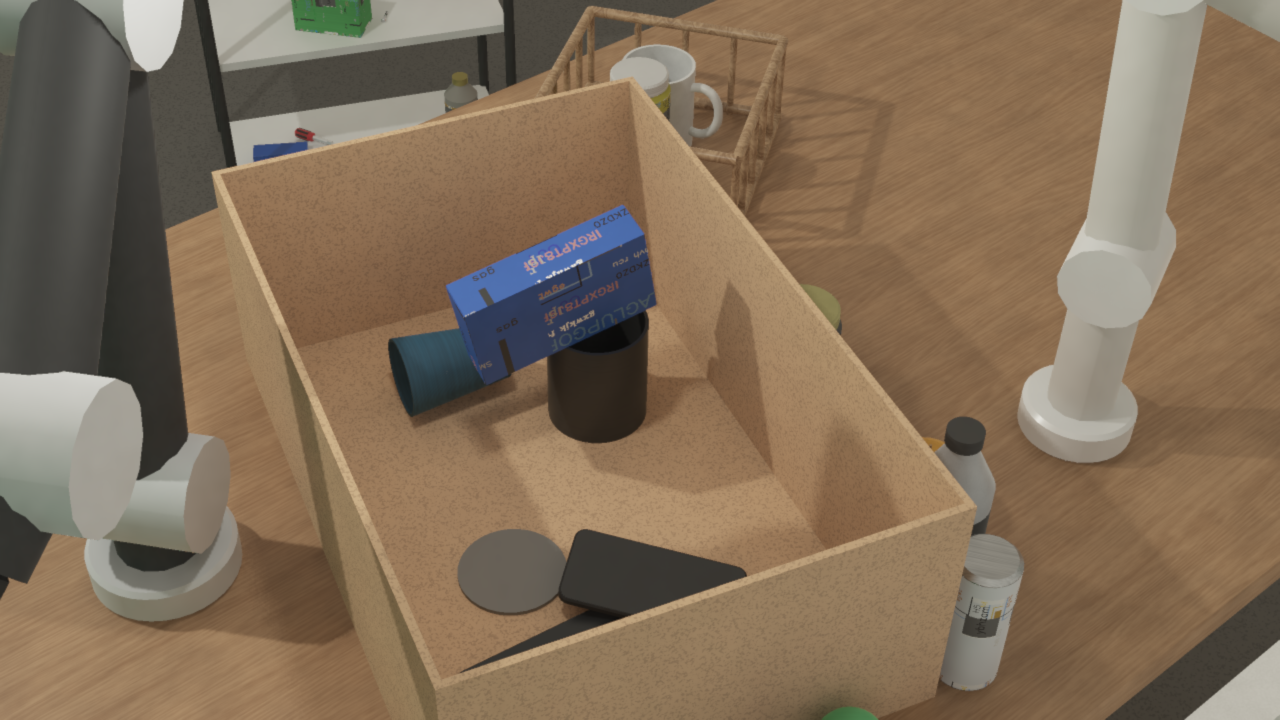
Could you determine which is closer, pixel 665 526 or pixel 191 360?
pixel 665 526

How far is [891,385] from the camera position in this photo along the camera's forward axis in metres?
1.592

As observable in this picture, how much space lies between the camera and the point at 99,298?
40.02 inches

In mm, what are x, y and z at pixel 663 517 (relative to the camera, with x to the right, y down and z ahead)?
(20, 137, 1457)

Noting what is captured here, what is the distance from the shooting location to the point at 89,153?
3.411 ft

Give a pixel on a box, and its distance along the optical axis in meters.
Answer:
[553, 294], 1.401 meters

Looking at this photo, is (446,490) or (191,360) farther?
(191,360)

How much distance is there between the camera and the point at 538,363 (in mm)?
1601

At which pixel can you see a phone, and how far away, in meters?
(634,574), 1.378 meters

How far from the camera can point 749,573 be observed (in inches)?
55.55

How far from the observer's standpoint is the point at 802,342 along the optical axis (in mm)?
1364

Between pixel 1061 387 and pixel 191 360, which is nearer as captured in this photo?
pixel 1061 387

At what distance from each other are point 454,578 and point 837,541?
0.322 m

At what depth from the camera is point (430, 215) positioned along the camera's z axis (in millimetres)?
1577

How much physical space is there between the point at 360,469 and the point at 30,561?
545 mm

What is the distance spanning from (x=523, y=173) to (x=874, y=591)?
595mm

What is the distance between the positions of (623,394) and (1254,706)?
0.925 metres

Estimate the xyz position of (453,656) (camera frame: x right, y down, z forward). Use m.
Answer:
(-0.149, 0.237, 1.341)

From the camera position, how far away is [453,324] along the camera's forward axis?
1641 millimetres
